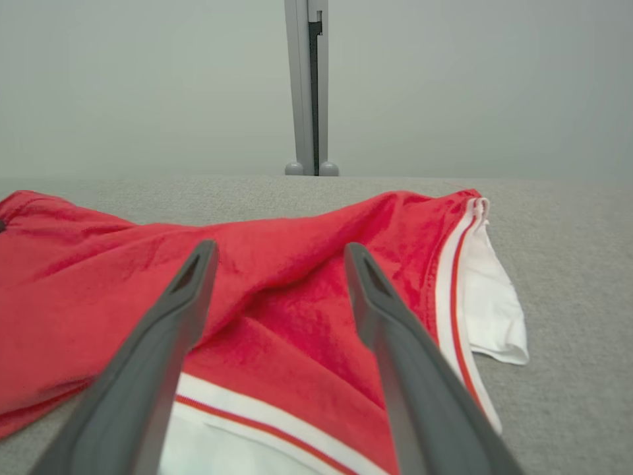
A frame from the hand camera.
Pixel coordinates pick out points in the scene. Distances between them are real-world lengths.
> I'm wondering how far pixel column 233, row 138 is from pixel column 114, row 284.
They're about 49.8 centimetres apart.
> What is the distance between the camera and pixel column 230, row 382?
The camera is 15.3 centimetres from pixel column 230, row 382.
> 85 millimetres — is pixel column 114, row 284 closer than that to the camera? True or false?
false
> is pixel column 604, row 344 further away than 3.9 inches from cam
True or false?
true
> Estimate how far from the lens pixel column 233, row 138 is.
Somewhere near 64.7 centimetres.
